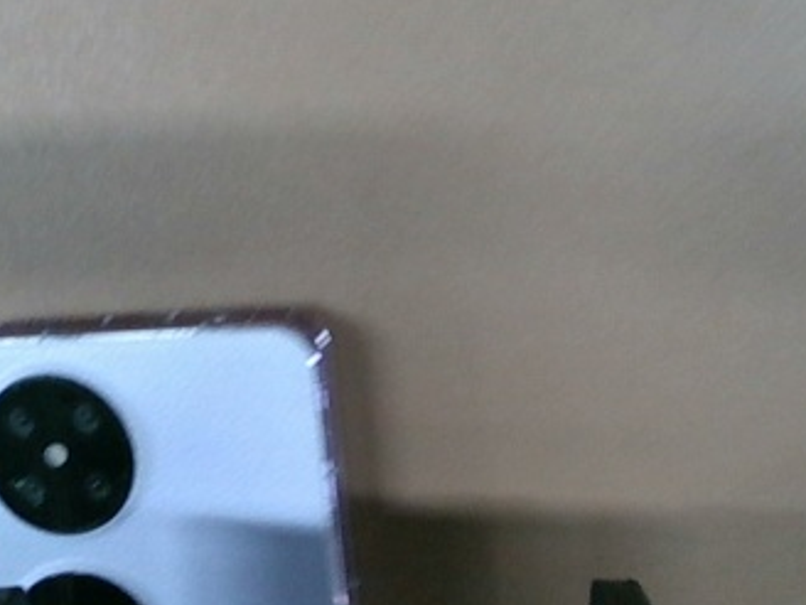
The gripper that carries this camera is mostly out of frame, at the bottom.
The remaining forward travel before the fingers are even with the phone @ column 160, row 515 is 8 mm.
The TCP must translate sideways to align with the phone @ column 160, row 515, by 27 mm left.
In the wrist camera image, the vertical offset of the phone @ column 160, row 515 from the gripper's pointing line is 12 mm up.
